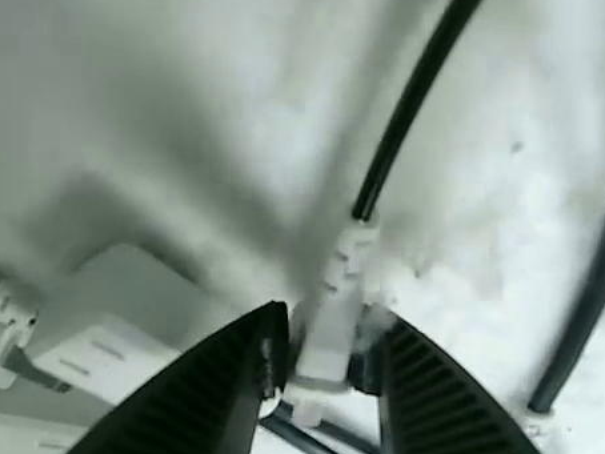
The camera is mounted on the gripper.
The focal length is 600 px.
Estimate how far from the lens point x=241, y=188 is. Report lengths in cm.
Close to 11.2 centimetres.

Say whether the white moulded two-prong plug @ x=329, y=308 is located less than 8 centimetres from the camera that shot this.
No.

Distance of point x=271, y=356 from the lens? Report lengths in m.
That's 0.113 metres.

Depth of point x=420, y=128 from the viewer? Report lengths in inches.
Roughly 3.8 inches from the viewpoint.

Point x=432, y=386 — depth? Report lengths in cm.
9.9 centimetres, roughly.

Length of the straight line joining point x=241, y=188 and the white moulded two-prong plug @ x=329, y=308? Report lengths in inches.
Straight line: 1.1 inches.

